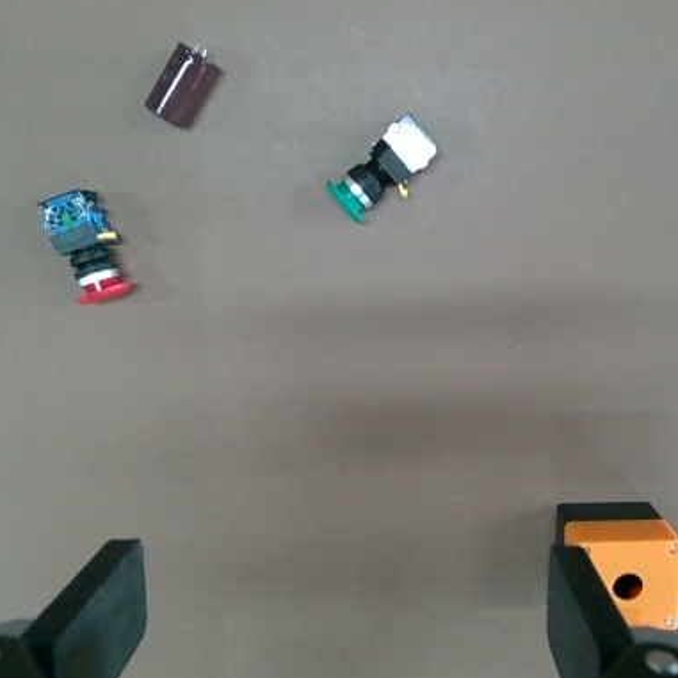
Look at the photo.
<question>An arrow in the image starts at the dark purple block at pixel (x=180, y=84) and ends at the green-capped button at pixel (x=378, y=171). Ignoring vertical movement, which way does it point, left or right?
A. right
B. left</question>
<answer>A</answer>
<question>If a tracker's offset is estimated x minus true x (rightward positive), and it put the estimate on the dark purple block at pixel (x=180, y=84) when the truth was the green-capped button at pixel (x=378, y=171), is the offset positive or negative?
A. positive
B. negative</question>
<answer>B</answer>
